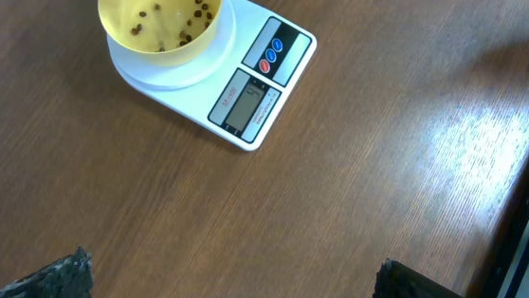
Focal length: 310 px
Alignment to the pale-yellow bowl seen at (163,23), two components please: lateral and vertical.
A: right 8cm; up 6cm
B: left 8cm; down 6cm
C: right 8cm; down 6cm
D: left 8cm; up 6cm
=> D: left 8cm; up 6cm
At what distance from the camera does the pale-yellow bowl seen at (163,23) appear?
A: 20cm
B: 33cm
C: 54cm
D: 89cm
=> B: 33cm
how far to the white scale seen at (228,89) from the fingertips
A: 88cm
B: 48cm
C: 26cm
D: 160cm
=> C: 26cm
